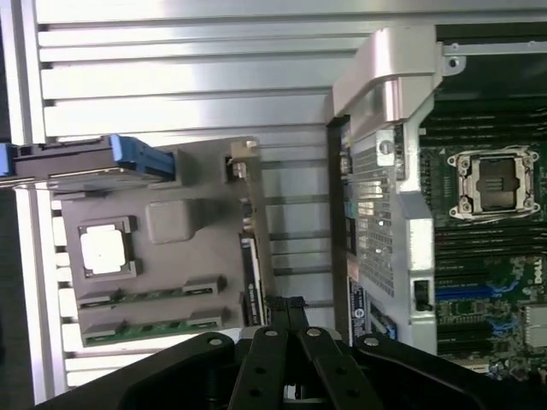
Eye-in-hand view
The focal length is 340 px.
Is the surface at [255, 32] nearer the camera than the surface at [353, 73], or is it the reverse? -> the surface at [353, 73]
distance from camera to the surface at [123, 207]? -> 36.2 cm
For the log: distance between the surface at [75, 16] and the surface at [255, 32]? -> 19.5 cm
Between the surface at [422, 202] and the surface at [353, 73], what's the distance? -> 10.9 cm
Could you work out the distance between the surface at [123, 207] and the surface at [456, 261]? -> 36.7 cm
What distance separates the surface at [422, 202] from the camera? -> 21.7 cm
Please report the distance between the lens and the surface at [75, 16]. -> 36.0 cm
